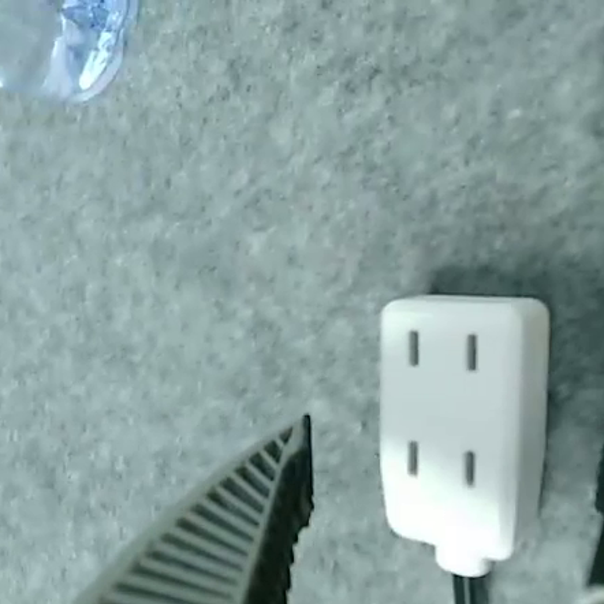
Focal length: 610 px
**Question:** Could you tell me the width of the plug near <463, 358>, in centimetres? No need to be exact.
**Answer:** about 4 centimetres

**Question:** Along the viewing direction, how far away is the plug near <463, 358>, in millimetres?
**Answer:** about 127 millimetres

